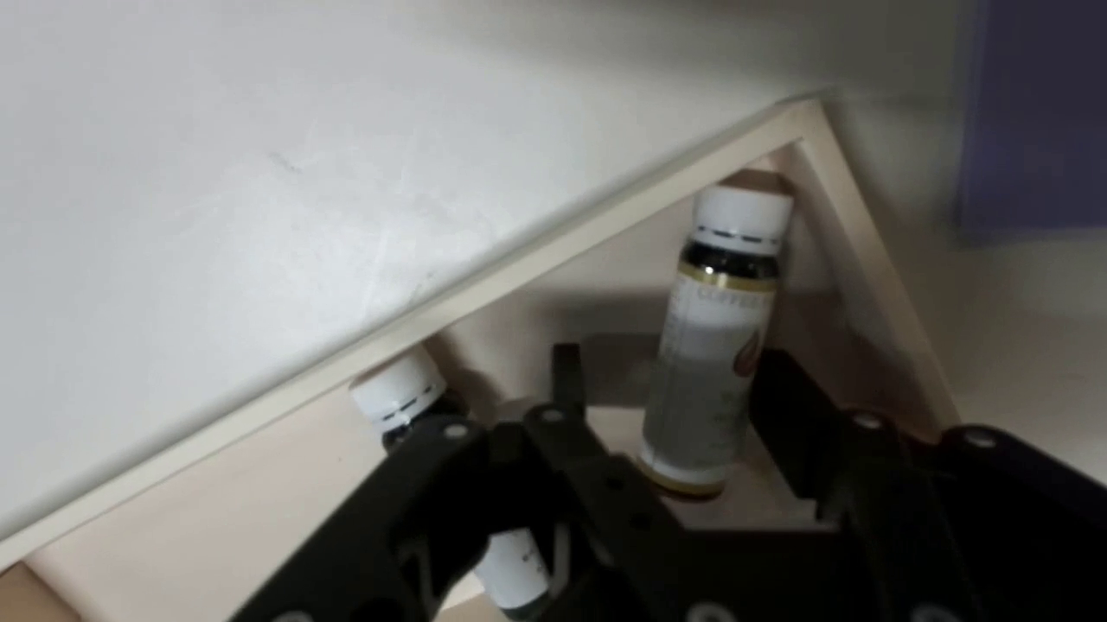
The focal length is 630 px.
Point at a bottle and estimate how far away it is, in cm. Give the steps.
Location: (724, 290)
Edges: (680, 495), (748, 171)
Apparent size = sqrt((748 - 680)^2 + (495 - 171)^2) = 331 px
True size ≈ 8.1 cm
Depth = focal length * true size / apparent size = 630 * 8.1 / 331 = 15.4 cm
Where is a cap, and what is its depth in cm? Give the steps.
Location: (398, 390)
Edges: (361, 412), (438, 370)
Apparent size = sqrt((438 - 361)^2 + (412 - 370)^2) = 88 px
True size ≈ 2.2 cm
Depth = focal length * true size / apparent size = 630 * 2.2 / 88 = 15.8 cm
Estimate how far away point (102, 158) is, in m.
0.16
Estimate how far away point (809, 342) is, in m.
0.17
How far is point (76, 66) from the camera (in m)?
0.15
